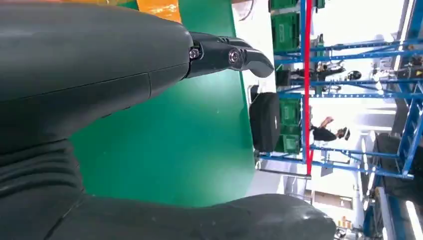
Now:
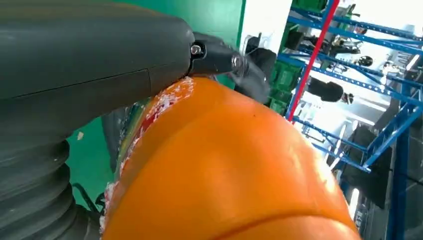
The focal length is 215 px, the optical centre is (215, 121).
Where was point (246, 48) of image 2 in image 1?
[251, 96]
